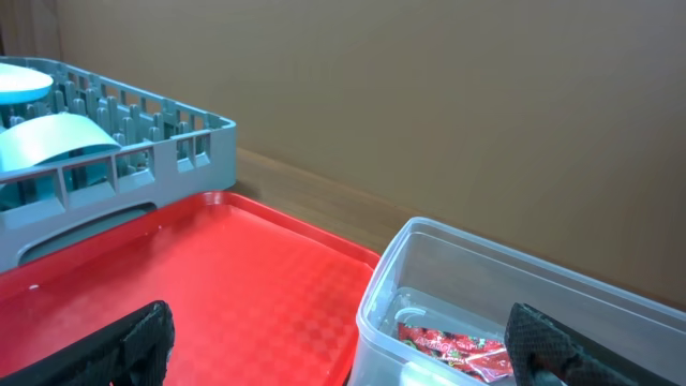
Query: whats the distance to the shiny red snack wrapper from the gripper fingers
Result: I estimate 28.4 cm.
